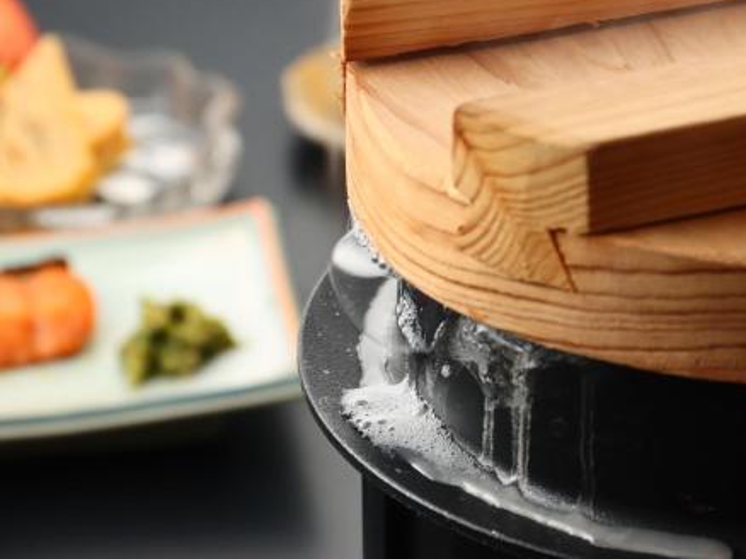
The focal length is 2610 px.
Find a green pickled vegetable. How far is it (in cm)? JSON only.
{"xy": [172, 341], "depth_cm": 95.9}
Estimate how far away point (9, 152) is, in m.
1.079
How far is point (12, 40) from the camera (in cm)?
115.5
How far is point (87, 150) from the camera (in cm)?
108.1
